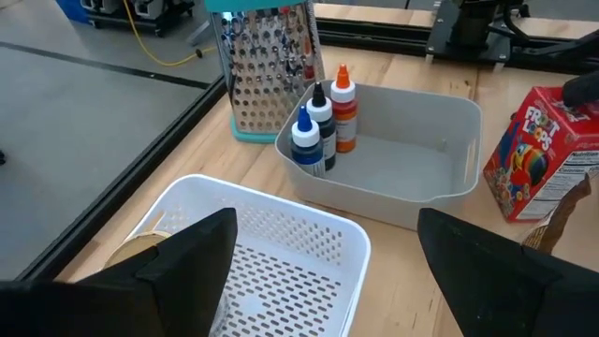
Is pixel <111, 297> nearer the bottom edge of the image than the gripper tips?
Yes.
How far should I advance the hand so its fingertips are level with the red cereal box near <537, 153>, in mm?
To be level with the red cereal box near <537, 153>, the gripper must still advance 168 mm.
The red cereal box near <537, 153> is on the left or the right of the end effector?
To reach the red cereal box near <537, 153>, the hand has to go right.
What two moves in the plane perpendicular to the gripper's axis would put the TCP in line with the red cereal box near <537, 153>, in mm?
The alignment correction needed for the red cereal box near <537, 153> in the tool frame is 205 mm to the right and 23 mm down.
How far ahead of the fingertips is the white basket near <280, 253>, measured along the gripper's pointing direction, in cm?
The forward distance from the fingertips along the tool axis to the white basket near <280, 253> is 17.6 cm.
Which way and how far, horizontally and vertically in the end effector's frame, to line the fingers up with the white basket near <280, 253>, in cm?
The alignment correction needed for the white basket near <280, 253> in the tool frame is 3.4 cm to the left and 13.6 cm down.
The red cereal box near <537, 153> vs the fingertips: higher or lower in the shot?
The red cereal box near <537, 153> is higher in the shot.
